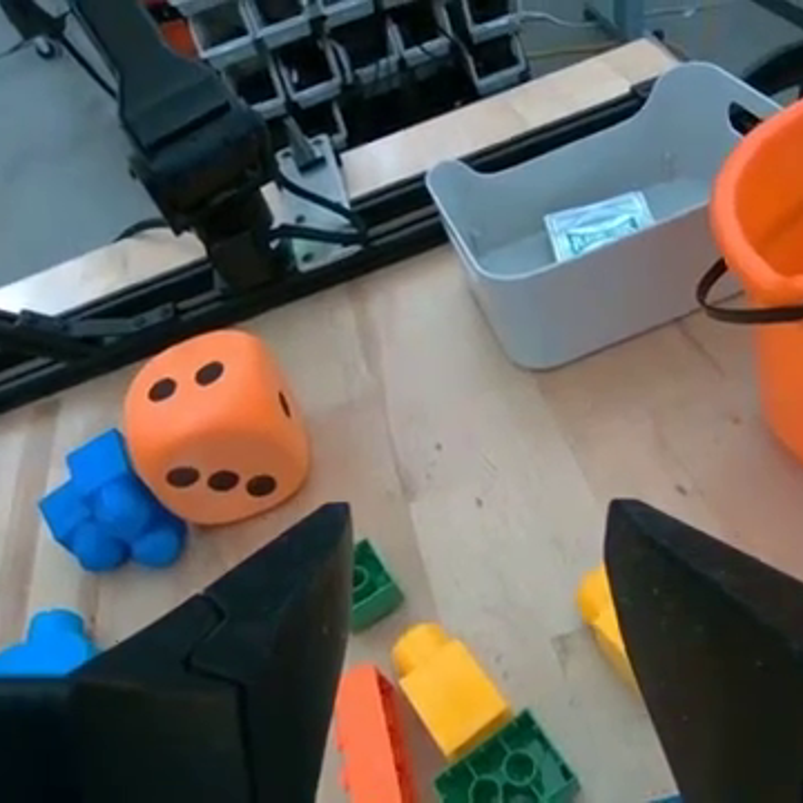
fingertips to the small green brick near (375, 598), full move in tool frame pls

1.0 inches left, 5.9 inches down, 7.5 inches forward

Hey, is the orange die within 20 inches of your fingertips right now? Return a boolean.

true

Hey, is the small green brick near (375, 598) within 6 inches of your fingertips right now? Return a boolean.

false

